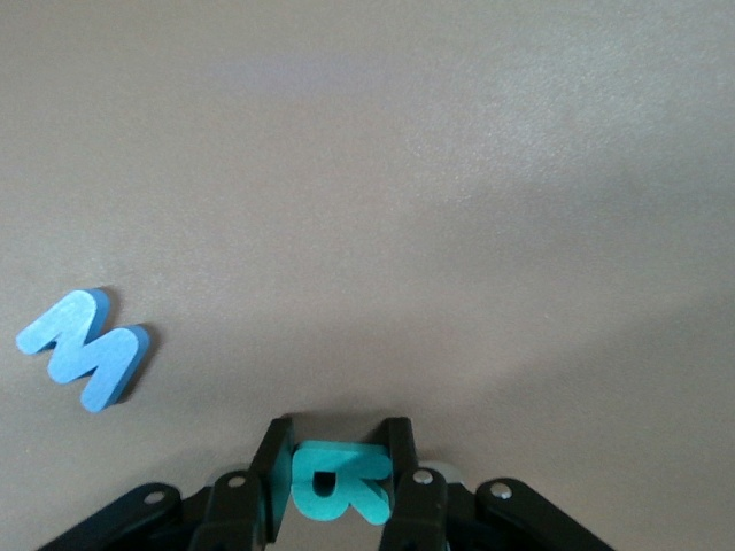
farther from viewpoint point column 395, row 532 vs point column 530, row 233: Point column 530, row 233
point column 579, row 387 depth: 15 cm
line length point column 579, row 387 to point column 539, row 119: 9 cm
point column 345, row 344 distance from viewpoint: 15 cm
